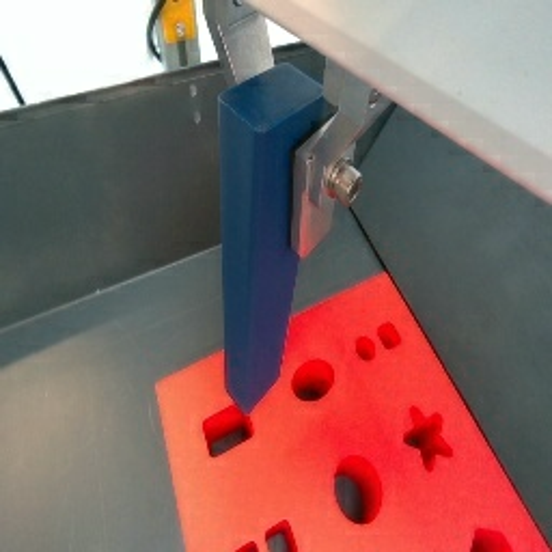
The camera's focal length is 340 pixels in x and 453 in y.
The spot at (177, 468) appears at a camera distance of 24 centimetres.
Seen from the camera, the spot at (501, 391) lies at a depth of 30 centimetres.
Relative to the camera, the spot at (83, 341) sits at a depth of 34 centimetres.
The range from the camera to the spot at (425, 395) is 28 centimetres.
The spot at (83, 76) has a depth from the camera of 38 centimetres.
The distance from the camera to the spot at (171, 259) is 39 centimetres.
The direct distance between the spot at (83, 341) and the spot at (425, 395) works out to 33 centimetres.
